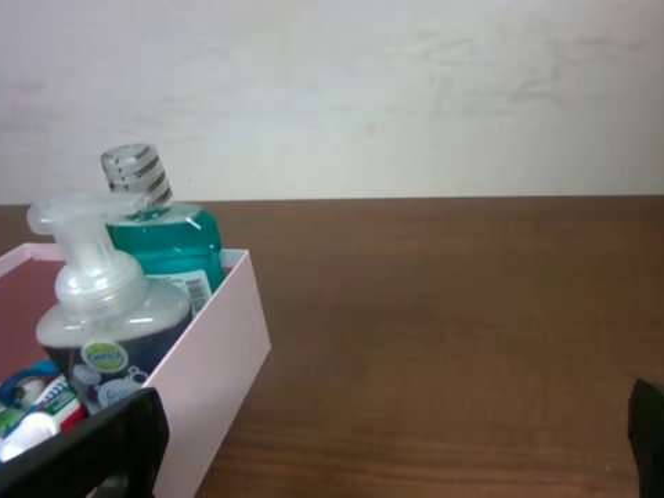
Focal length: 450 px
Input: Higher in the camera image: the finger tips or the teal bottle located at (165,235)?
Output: In the camera image, the teal bottle located at (165,235) appears higher than the finger tips.
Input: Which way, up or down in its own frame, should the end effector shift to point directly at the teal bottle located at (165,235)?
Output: For pointing at the teal bottle located at (165,235), the required vertical shift in the end effector's frame is down.
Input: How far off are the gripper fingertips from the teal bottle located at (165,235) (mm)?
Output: Looks like 228 millimetres.
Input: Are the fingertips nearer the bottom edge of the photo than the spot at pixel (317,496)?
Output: No.
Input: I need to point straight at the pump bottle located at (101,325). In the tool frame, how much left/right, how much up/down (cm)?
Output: It's 15.4 centimetres to the left and 7.0 centimetres down in the gripper's frame.
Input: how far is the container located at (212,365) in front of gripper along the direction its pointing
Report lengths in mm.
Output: Roughly 149 millimetres ahead of the tips.
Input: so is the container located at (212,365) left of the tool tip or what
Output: Yes.
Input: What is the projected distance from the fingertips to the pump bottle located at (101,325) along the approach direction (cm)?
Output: Estimated 13.2 centimetres.
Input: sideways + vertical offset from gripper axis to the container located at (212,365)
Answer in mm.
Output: Aligning the claw with the container located at (212,365) in the gripper's own frame takes 105 millimetres to the left and 111 millimetres down.
